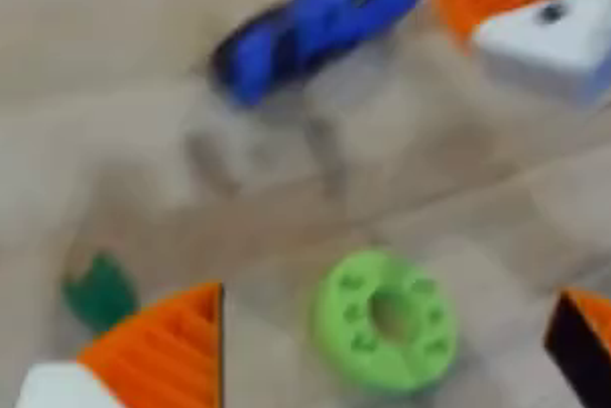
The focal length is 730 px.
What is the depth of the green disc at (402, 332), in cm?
43.8
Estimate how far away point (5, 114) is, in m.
0.429
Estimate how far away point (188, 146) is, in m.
0.466
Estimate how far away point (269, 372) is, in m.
0.416
